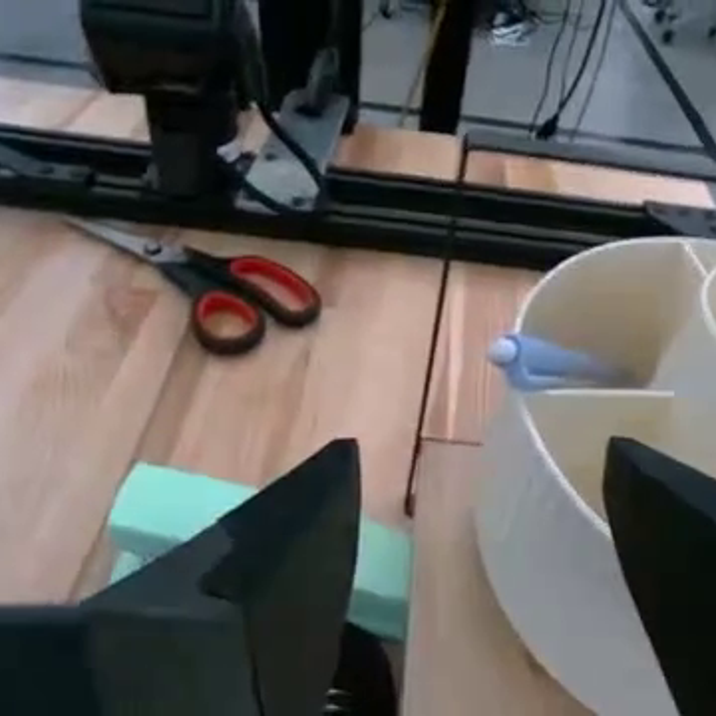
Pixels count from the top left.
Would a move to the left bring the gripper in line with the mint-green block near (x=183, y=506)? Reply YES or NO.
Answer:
YES
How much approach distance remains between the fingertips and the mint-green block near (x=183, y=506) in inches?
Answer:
about 3.9 inches
